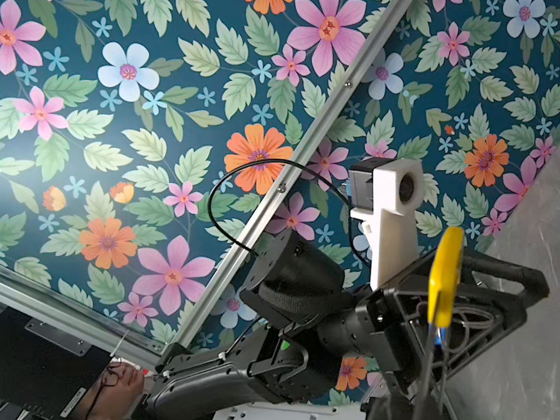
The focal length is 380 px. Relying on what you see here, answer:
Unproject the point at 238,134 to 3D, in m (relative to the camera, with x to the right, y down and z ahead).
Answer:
(-0.064, -0.127, 0.733)

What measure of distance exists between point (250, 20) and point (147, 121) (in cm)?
23.7

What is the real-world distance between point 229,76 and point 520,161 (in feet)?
1.907

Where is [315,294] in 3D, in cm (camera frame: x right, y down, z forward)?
(3.0, 6.2, 30.9)

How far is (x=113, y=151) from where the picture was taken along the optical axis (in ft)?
2.496

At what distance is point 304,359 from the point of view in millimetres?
334

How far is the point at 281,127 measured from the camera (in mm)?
722

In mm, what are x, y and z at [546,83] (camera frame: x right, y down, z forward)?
(525, -241, 641)

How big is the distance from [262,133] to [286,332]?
46.2 cm

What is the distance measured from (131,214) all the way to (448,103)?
1.988 feet

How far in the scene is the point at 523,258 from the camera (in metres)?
0.542

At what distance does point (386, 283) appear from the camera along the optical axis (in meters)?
0.260

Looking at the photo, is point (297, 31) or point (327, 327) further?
point (297, 31)

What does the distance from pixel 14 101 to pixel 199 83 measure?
0.896 feet

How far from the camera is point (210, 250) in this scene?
78.1 cm

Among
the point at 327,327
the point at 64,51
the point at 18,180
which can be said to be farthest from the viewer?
the point at 18,180

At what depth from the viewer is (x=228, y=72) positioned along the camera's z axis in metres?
0.712

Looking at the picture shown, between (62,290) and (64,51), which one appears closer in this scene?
(64,51)

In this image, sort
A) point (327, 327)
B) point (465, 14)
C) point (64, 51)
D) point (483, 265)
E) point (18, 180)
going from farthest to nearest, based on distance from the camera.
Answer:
1. point (18, 180)
2. point (64, 51)
3. point (465, 14)
4. point (327, 327)
5. point (483, 265)

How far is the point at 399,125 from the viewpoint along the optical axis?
0.698 m

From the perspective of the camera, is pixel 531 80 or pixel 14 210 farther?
pixel 14 210

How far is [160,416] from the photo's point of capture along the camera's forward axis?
47.2 cm

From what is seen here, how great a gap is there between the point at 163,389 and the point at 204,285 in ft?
1.079
